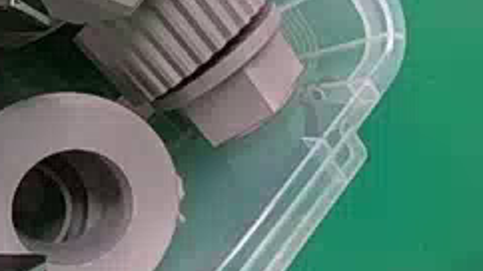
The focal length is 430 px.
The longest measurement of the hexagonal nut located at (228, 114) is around 2.9 inches.
